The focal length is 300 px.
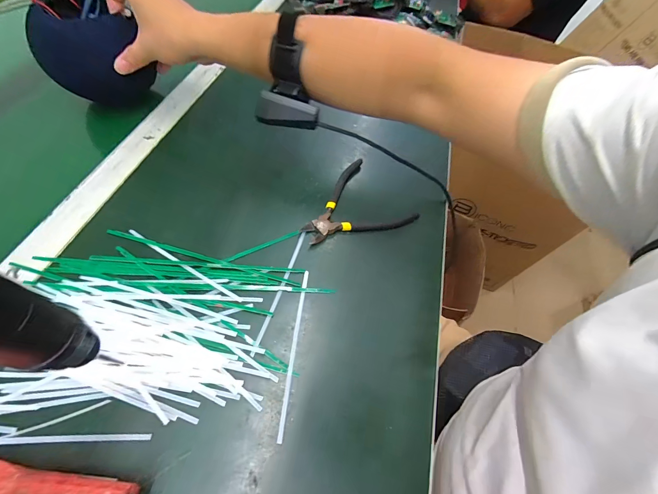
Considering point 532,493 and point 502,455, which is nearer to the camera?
point 532,493

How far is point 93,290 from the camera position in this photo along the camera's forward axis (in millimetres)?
283

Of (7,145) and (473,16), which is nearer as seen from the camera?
(7,145)

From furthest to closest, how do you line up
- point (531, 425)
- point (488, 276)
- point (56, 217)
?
point (488, 276)
point (56, 217)
point (531, 425)

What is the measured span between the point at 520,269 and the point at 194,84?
1.098 meters

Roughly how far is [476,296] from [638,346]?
2.032 ft

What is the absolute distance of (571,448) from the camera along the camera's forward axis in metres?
0.209

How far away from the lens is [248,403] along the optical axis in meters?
0.254

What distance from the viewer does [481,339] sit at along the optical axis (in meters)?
0.470

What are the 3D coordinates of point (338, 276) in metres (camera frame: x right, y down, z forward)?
(0.010, 0.033, 0.330)

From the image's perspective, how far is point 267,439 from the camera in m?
0.244

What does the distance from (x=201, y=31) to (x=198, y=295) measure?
27.5cm

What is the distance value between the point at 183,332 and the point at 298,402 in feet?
0.398

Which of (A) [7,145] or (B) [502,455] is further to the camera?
(A) [7,145]

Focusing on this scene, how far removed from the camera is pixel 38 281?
28.6cm

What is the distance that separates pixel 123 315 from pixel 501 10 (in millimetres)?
1126

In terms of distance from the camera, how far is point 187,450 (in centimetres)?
23.4

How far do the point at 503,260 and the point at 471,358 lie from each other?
67.8 cm

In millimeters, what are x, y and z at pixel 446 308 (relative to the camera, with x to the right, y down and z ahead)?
(290, 153, 732)

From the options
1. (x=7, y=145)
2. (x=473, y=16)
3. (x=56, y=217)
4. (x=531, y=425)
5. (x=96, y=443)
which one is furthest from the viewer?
(x=473, y=16)

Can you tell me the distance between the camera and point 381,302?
0.320m

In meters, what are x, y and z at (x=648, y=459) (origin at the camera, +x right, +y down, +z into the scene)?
(0.182, 0.121, 0.168)

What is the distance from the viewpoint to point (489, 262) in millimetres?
1024
